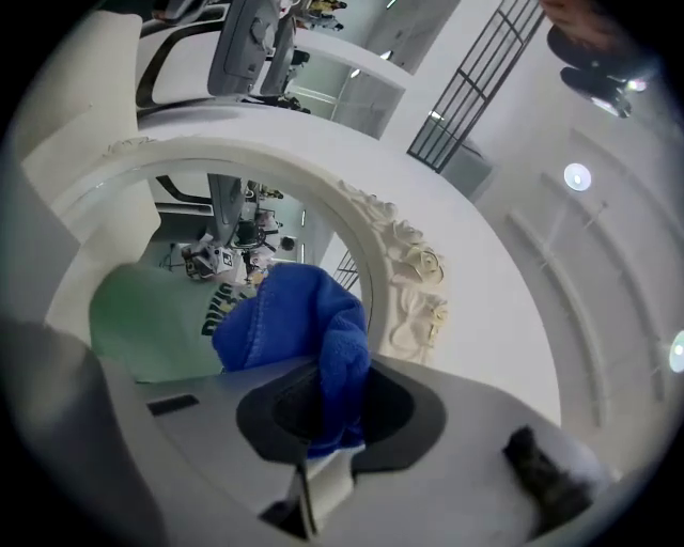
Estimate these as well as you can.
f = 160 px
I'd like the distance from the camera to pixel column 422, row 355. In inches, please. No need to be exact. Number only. 5
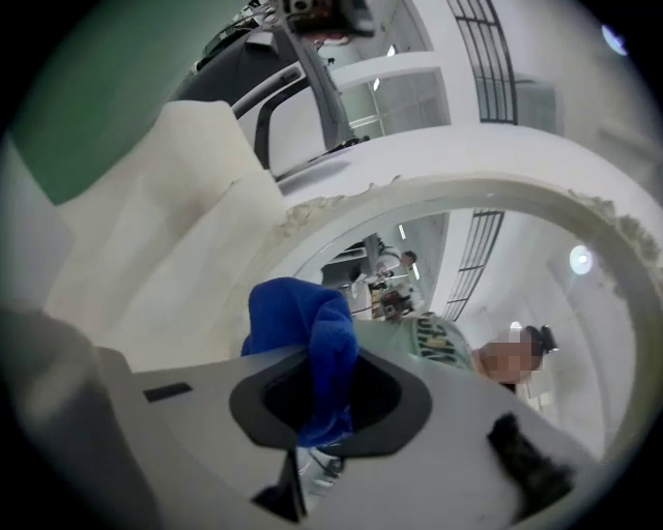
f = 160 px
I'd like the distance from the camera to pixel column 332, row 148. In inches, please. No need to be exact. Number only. 24
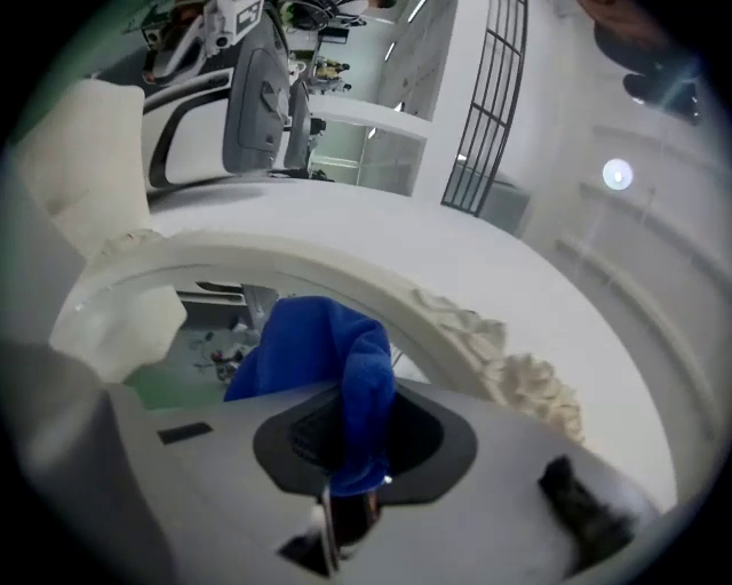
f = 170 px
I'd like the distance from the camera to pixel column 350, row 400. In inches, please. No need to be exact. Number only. 3
